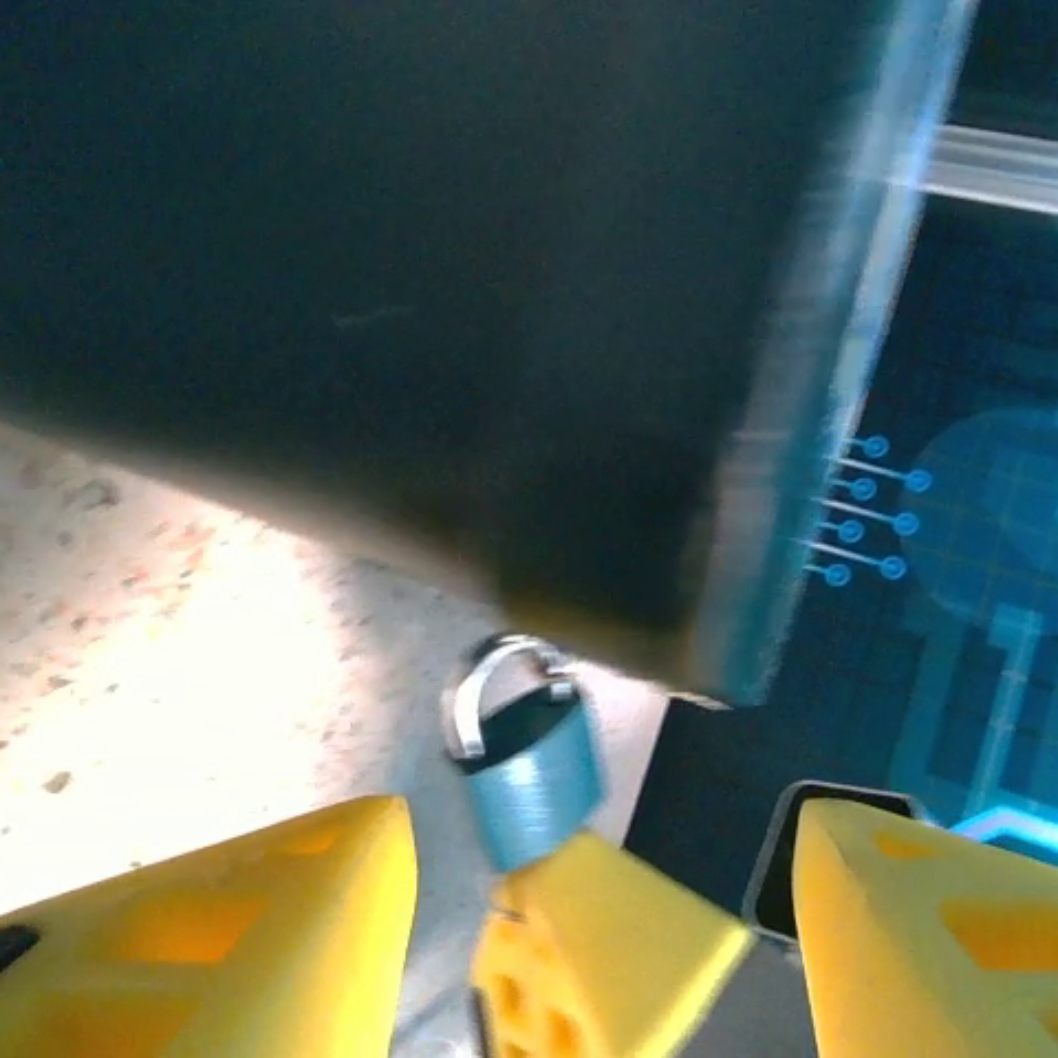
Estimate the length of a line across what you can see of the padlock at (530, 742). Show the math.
True size: about 2.2 cm
Endpoints: (462, 768), (590, 721)
Size in pixels = sqrt((590 - 462)^2 + (768 - 721)^2) = 136 px
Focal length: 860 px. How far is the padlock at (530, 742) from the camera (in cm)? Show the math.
Distance from the camera = focal length * true size / size in pixels = 860 * 2.2 / 136 = 13.9 cm
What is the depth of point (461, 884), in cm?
27.0
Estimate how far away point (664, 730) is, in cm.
68.5
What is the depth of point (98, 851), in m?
0.114
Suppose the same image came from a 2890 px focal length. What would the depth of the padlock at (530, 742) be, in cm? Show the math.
Distance from the camera = focal length * true size / size in pixels = 2890 * 2.2 / 136 = 46.8 cm
